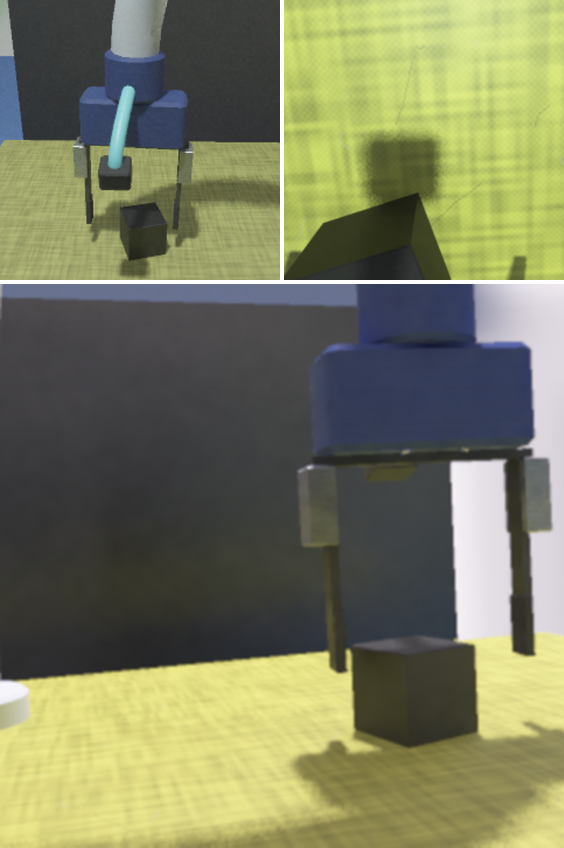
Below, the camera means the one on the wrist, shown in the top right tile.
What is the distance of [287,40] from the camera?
0.484 feet

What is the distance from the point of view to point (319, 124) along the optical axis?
0.507ft

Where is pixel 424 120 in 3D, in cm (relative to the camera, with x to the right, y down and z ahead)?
(0.0, -0.9, 15.3)

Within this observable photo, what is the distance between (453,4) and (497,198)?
90mm

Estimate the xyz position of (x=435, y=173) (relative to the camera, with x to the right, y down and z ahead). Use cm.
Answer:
(0.6, 1.6, 15.8)

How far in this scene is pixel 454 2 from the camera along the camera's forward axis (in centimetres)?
14.2

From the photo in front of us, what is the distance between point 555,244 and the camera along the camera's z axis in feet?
0.535

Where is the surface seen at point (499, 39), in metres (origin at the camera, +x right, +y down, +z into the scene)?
(0.033, -0.043, 0.144)

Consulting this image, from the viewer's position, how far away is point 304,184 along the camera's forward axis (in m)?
0.161

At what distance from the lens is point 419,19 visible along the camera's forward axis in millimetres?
144

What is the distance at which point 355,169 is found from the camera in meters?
0.158

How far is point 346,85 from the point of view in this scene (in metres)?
0.151

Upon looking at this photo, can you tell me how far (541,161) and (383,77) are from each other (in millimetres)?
83

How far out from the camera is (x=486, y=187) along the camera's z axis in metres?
0.158
